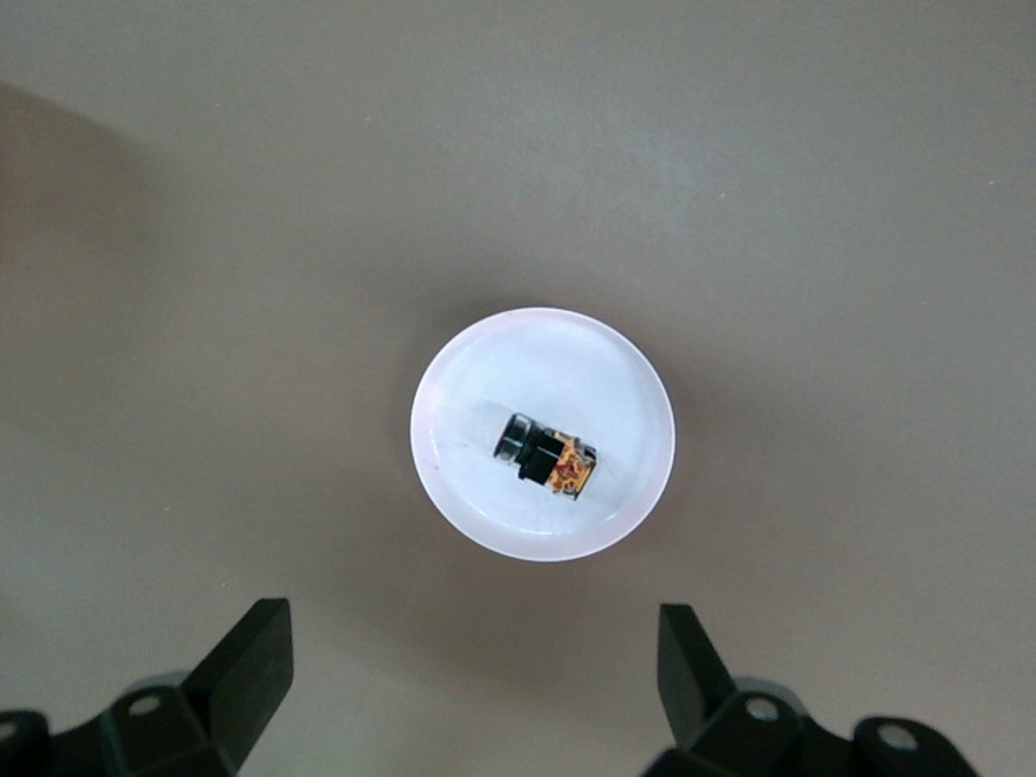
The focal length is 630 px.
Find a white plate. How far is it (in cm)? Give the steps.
Pixel: (559, 368)
Edge pixels: (411, 434), (674, 434)
Size in the image = 674 - 411 = 263 px
Real size ≈ 18.4 cm
Depth = focal length · real size / size in the image = 630 · 18.4 / 263 = 44.1 cm
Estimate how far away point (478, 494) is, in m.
0.461
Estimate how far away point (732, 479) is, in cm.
43.5
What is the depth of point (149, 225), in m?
0.473
